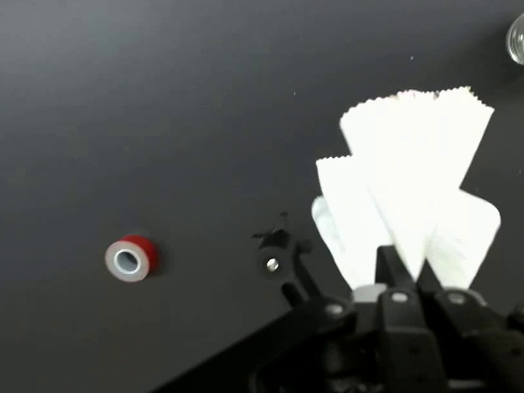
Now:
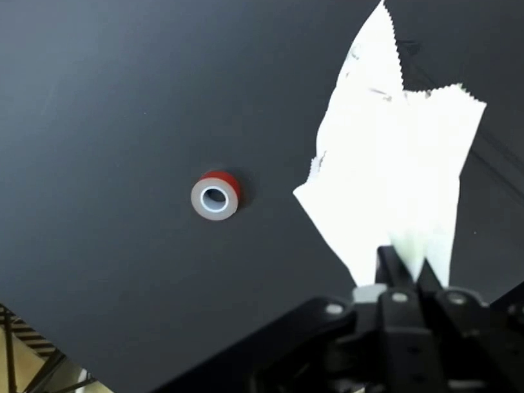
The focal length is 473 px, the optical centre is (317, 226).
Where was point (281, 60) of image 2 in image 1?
[235, 171]
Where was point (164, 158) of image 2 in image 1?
[98, 206]
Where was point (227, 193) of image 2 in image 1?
[140, 257]
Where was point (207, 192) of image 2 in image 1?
[122, 255]
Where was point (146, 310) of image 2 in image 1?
[22, 330]
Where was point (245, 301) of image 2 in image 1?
[120, 358]
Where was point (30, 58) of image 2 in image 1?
[14, 75]
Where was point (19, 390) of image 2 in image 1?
out of view
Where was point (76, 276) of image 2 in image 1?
out of view
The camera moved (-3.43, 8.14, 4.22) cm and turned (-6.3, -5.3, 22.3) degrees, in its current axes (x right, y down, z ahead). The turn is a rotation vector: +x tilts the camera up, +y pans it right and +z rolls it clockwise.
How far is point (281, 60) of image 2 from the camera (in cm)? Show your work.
In image 1: (235, 171)
Lens distortion: small
With the camera's turn undone = (235, 171) rotated by (6.3, 5.3, -22.3) degrees = (253, 147)
Shift in y = 147 - 60 = 87 px
Pixels from centre = 147 - 226 = -79 px
Depth = (focal length * move down - pixels from centre * move ahead) / shift = (473 * 8.14 - (-79) * 4.22) / 87 = (3850.22 - (-333.38)) / 87 = 4183.6 / 87 = 48.1 cm
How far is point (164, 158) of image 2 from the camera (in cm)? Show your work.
In image 1: (98, 206)
Lens distortion: small
With the camera's turn undone = (98, 206) rotated by (6.3, 5.3, -22.3) degrees = (147, 230)
Shift in y = 230 - 158 = 72 px
Pixels from centre = 230 - 226 = 4 px
Depth = (focal length * move down - pixels from centre * move ahead) / shift = (473 * 8.14 - 4 * 4.22) / 72 = (3850.22 - 16.88) / 72 = 3833.34 / 72 = 53.2 cm
